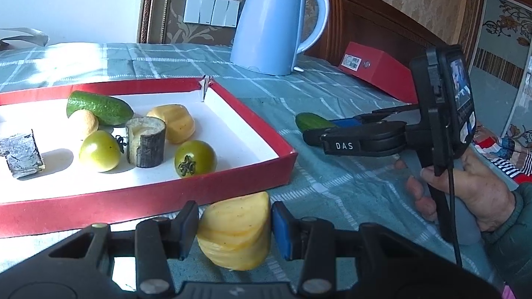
Please report the distance between the lens and the grey chunk at <20, 154>. Give it in centimeters. Number only.
16.4
What would you say the width of the dark-skinned cut cylinder at <144, 141> is? Give it in centimeters. Number only.
3.2
Which is closest to the camera between the red tray at <115, 204> and the blue electric kettle at <271, 23>?
red tray
How far is the dark-skinned cut cylinder at <144, 141> from where the picture was taken? Give it in centimeters. Number only.
21.7
